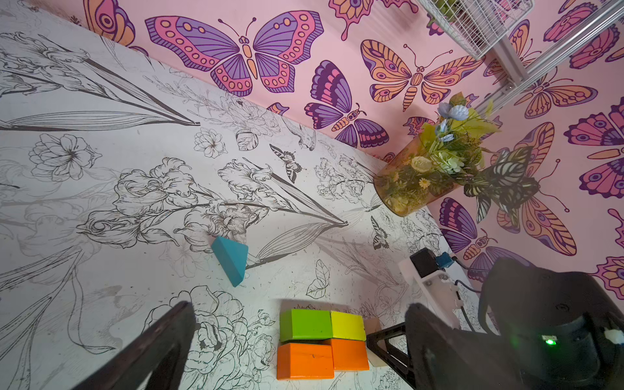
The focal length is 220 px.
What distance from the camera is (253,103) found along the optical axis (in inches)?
20.55

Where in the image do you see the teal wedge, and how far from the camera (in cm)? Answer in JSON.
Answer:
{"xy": [231, 260], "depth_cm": 26.0}

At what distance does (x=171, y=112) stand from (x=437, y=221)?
0.867m

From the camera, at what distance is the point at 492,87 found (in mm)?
680

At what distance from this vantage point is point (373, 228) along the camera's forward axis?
20.52 inches

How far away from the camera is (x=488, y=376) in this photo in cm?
5.9

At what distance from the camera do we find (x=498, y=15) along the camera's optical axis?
479 millimetres

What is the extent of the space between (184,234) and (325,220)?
25.3 centimetres

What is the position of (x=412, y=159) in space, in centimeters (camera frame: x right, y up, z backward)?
(28.5, 7.8, -56.2)

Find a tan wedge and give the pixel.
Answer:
(373, 329)

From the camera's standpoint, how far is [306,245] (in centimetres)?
37.6

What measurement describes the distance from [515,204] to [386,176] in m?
0.270

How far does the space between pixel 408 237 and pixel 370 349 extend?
360 millimetres

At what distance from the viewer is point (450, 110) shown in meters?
0.490

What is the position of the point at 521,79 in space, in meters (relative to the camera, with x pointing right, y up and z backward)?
(0.632, 0.302, -0.628)

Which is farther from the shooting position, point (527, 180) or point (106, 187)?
point (527, 180)

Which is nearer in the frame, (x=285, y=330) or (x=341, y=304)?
(x=285, y=330)

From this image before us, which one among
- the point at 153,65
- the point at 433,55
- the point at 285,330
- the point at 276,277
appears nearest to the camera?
the point at 285,330

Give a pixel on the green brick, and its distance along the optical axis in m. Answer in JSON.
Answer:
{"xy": [305, 324], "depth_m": 0.267}

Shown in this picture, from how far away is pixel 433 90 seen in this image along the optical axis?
650mm

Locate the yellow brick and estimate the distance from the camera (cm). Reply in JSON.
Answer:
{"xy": [348, 326], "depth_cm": 29.9}
